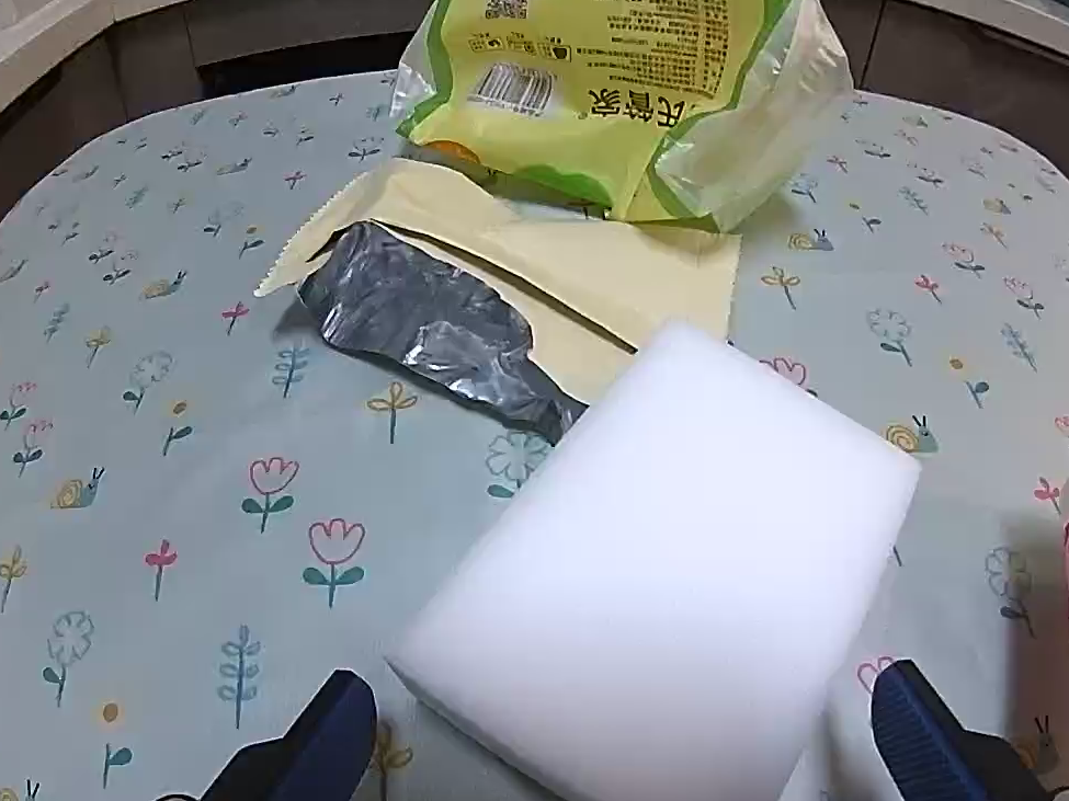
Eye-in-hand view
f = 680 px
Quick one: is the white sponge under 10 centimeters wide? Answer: yes
